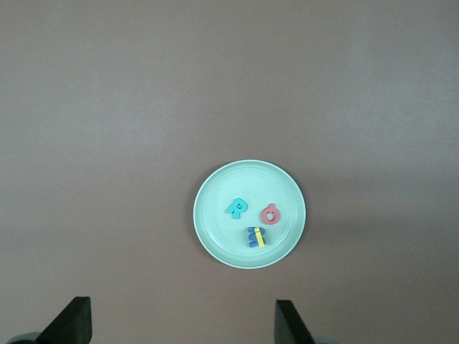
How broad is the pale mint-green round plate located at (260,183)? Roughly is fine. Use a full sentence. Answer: In reality, the pale mint-green round plate located at (260,183) is 20 centimetres wide.
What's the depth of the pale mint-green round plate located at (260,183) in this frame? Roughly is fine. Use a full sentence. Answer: The z-distance from the camera to the pale mint-green round plate located at (260,183) is 57 centimetres.
